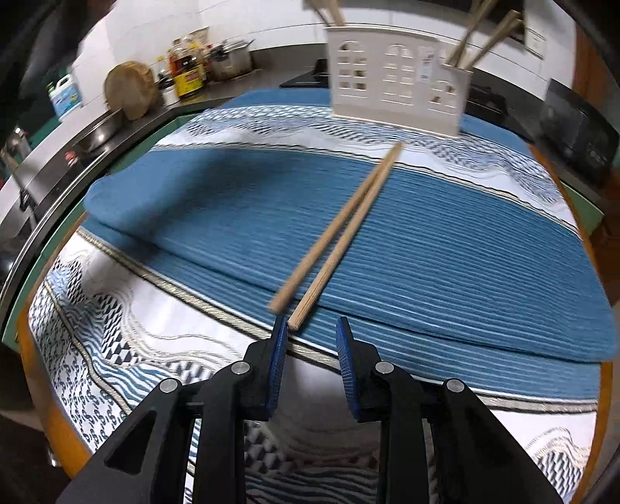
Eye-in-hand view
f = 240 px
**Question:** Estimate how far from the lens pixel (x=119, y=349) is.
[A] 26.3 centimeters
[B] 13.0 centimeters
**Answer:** [B] 13.0 centimeters

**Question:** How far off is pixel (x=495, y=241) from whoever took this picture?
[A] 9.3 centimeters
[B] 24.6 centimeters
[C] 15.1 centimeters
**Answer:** [C] 15.1 centimeters

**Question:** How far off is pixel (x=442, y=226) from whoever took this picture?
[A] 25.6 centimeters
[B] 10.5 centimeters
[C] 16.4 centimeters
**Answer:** [C] 16.4 centimeters

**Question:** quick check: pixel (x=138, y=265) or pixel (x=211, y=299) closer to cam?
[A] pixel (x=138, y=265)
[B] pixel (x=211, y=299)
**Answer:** [B] pixel (x=211, y=299)

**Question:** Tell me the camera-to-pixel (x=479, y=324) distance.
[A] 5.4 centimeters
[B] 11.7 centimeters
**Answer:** [B] 11.7 centimeters

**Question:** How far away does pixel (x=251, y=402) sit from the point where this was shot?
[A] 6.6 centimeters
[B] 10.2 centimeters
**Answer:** [A] 6.6 centimeters

